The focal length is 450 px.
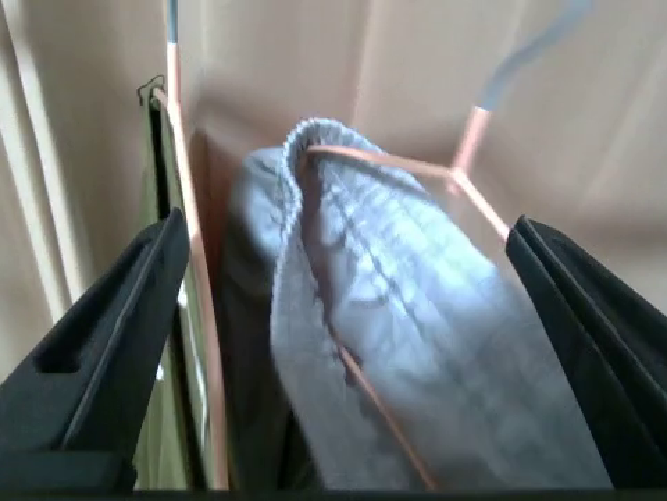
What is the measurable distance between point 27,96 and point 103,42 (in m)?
0.078

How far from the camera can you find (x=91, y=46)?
36.9 cm

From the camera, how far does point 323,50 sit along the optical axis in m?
0.352

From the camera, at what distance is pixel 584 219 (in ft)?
1.276

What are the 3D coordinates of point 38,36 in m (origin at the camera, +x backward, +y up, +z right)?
(-0.325, 0.158, -0.219)

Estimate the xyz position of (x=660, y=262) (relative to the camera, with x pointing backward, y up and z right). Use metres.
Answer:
(-0.372, -0.010, 0.264)

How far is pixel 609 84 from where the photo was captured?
336mm

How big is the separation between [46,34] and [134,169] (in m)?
0.158

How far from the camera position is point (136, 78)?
419mm

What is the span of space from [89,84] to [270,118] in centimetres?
16.2

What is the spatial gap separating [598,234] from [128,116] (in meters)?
0.441

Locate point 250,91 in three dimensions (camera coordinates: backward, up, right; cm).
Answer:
(-35.9, 12.7, -6.6)

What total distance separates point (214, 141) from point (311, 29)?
120 mm

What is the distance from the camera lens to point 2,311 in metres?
0.661

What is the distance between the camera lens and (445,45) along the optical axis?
33.1 centimetres

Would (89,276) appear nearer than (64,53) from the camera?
No

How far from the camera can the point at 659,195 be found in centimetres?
35.3

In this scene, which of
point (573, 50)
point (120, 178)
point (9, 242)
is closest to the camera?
point (573, 50)

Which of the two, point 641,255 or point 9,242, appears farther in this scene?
point 9,242

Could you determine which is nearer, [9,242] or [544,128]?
[544,128]

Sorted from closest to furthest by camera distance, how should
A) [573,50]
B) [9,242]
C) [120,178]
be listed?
[573,50] < [120,178] < [9,242]

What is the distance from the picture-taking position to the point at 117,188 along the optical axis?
0.457 meters

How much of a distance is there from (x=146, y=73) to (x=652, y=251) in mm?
470
